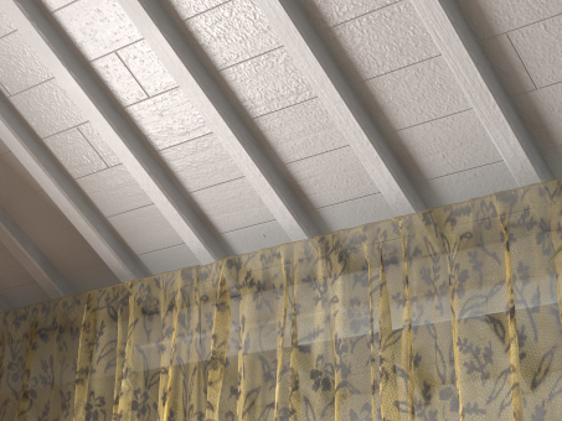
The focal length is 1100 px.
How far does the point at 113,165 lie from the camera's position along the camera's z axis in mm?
4020

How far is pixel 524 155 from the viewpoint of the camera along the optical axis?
331cm

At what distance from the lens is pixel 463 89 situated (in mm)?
3227

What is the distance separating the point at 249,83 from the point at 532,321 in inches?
333

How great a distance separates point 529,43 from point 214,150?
3.80ft

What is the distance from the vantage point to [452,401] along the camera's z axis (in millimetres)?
11815

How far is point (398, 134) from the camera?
3.49m

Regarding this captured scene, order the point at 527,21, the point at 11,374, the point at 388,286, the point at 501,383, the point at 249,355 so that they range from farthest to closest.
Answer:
the point at 11,374, the point at 249,355, the point at 388,286, the point at 501,383, the point at 527,21

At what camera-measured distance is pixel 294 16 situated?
325 cm

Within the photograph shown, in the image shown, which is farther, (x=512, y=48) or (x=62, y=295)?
(x=62, y=295)

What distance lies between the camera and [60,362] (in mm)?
14424

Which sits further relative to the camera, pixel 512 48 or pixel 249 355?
pixel 249 355

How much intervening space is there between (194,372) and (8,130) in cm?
827

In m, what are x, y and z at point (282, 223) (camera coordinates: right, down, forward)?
(0.00, 0.05, 3.84)

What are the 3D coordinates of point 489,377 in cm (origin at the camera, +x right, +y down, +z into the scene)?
(212, 171, 1145)

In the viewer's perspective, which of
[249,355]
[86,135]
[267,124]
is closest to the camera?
[267,124]

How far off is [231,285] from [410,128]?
1007 cm

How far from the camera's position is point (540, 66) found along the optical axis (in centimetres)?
317

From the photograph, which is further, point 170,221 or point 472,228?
point 472,228

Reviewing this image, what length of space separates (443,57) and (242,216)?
1053 mm

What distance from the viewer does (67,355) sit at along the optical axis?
1422cm

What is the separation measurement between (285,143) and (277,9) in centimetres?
57

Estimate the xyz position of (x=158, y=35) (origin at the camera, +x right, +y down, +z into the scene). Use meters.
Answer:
(-0.39, -0.55, 3.45)
